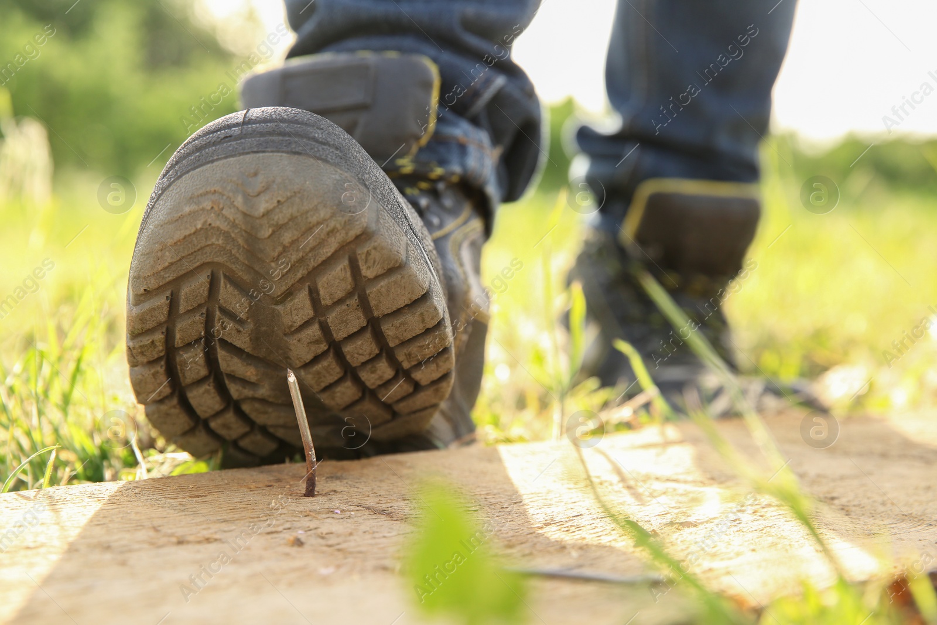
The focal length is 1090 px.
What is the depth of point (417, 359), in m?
0.373
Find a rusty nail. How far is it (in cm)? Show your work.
Position in the image: (304, 434)
Edge pixels: (290, 369), (314, 496)
Span in pixels = √((314 − 290)² + (496 − 369)²) = 129 px
Physical span ≈ 4.3 cm
Depth = focal length × physical span ÷ span in pixels = 1090 × 4.3 ÷ 129 = 36.3 cm
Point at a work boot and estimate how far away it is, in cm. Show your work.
Position in the image: (310, 273)
Edge pixels: (271, 459), (355, 54)
Span in pixels = √((355 − 271)² + (459 − 54)²) = 414 px
Physical span ≈ 13.8 cm
Depth = focal length × physical span ÷ span in pixels = 1090 × 13.8 ÷ 414 = 36.3 cm
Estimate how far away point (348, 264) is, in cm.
34.7
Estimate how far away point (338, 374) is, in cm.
37.6
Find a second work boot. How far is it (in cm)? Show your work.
Position in the image: (684, 268)
Edge pixels: (637, 390), (690, 180)
Span in pixels = √((690 − 637)² + (390 − 180)²) = 217 px
Physical span ≈ 13.1 cm
Depth = focal length × physical span ÷ span in pixels = 1090 × 13.1 ÷ 217 = 65.8 cm
